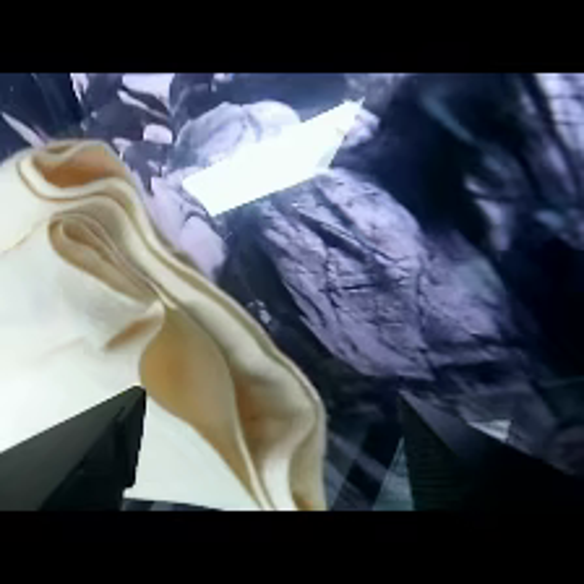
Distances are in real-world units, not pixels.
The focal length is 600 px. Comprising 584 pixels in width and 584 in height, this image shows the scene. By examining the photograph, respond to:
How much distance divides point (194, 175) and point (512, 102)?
98 mm

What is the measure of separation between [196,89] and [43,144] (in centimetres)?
7.3

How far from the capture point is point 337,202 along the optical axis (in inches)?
7.02

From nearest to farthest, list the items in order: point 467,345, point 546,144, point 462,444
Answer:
point 462,444 < point 546,144 < point 467,345

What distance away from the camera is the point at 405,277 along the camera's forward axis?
0.182 meters

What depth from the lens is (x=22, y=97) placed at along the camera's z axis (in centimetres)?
21.2

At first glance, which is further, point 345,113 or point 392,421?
point 392,421

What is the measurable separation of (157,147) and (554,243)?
0.123 meters

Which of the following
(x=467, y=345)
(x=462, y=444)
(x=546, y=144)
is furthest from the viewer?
(x=467, y=345)

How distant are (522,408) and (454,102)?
9.8 cm

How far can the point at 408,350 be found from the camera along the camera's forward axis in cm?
19.9

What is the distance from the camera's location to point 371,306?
0.640 feet

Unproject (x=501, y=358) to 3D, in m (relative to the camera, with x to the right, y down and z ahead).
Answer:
(0.075, 0.010, 0.183)

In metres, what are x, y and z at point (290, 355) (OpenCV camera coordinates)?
(0.013, 0.012, 0.226)

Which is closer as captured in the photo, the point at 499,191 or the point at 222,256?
the point at 499,191

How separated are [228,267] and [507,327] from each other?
0.311ft

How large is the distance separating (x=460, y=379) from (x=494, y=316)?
1.10 inches

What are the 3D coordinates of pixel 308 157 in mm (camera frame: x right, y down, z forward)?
(16, -49, 174)

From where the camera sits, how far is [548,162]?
14.5 centimetres

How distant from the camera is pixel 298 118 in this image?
0.169 metres

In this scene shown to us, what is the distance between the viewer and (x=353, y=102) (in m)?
0.159

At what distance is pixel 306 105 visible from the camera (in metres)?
0.166

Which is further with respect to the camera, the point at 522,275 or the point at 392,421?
the point at 392,421
